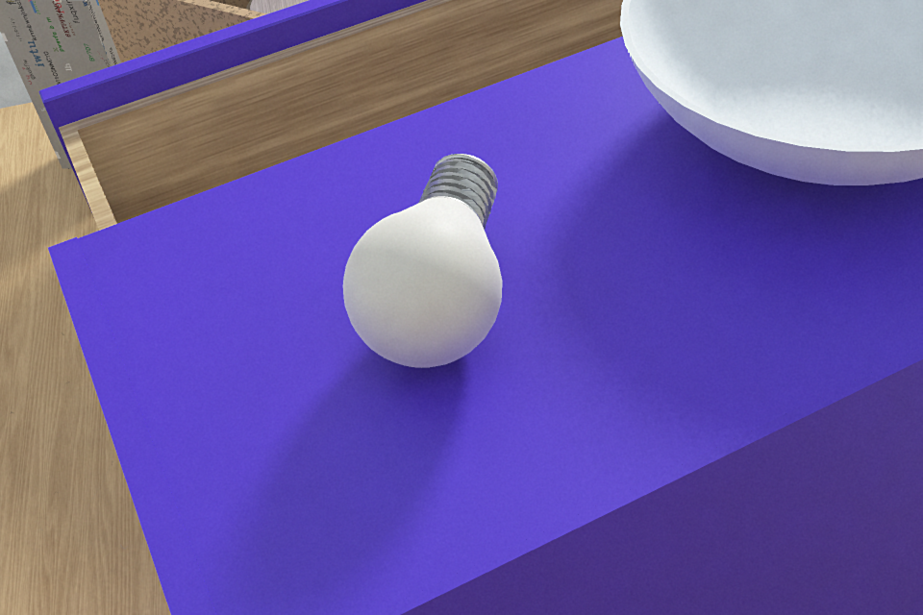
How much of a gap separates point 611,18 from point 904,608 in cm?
36.9

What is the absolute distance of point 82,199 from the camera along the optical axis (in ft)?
3.312

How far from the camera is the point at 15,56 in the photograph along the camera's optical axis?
95.5 centimetres

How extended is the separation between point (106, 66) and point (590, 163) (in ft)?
2.023

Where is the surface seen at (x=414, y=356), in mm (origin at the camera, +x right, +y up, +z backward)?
(-15, -16, -364)

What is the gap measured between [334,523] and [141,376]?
10.0 cm

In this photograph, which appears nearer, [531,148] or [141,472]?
[141,472]

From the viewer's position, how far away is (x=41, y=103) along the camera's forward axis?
38.93 inches

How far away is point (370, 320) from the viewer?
360 millimetres

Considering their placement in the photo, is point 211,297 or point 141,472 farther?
point 211,297

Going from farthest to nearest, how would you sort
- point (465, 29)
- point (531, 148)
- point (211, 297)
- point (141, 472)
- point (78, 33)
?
1. point (78, 33)
2. point (465, 29)
3. point (531, 148)
4. point (211, 297)
5. point (141, 472)

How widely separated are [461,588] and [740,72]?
0.879ft

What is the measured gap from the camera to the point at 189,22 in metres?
0.810

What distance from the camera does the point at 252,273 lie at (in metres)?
0.432

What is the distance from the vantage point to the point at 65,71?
95.6 centimetres

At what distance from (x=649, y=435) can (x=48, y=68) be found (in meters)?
0.768

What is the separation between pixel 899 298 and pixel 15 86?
1.379 metres

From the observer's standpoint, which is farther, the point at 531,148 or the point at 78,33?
the point at 78,33

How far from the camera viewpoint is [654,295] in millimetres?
402

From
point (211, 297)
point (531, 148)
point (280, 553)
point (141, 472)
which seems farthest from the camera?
point (531, 148)

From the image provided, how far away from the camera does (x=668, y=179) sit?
1.463 feet

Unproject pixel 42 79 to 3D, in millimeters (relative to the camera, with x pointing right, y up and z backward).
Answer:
(-362, 197, -968)

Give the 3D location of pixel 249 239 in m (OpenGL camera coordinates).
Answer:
(-0.084, 0.027, -0.446)
